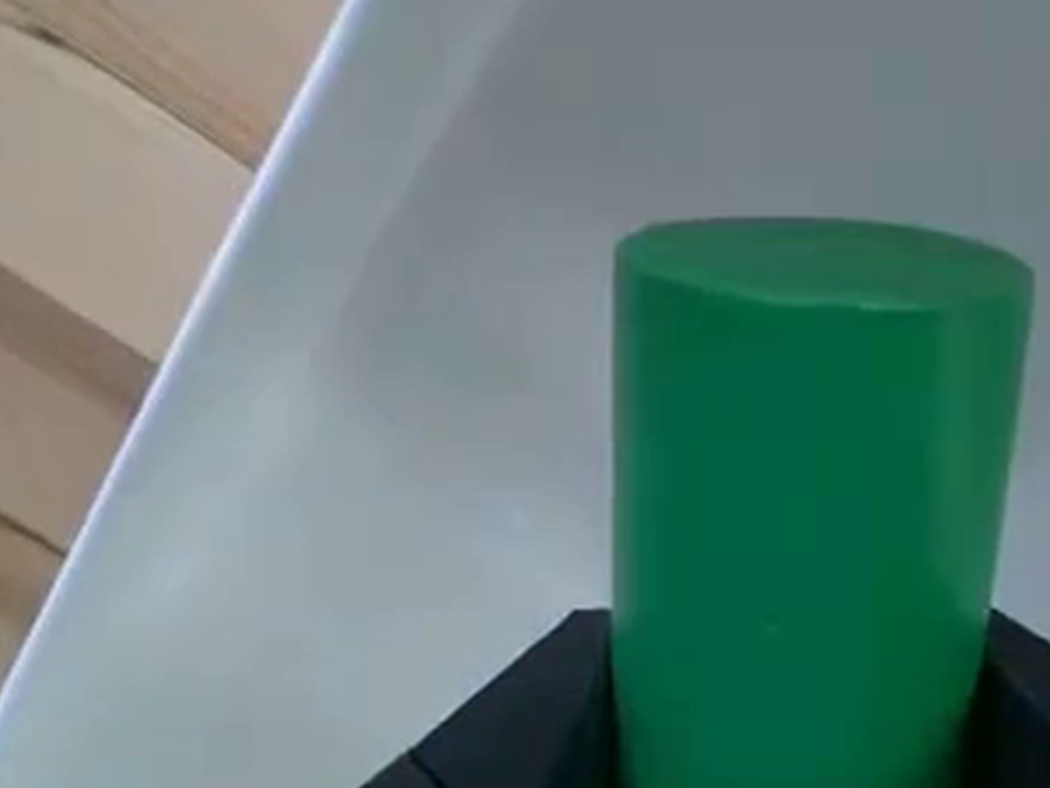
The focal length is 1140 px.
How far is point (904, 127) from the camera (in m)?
0.13
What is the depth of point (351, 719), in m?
0.20
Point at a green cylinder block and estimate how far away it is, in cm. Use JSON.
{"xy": [820, 558], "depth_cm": 7.6}
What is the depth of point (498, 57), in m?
0.13
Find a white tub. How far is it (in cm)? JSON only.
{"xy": [404, 211], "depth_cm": 14.5}
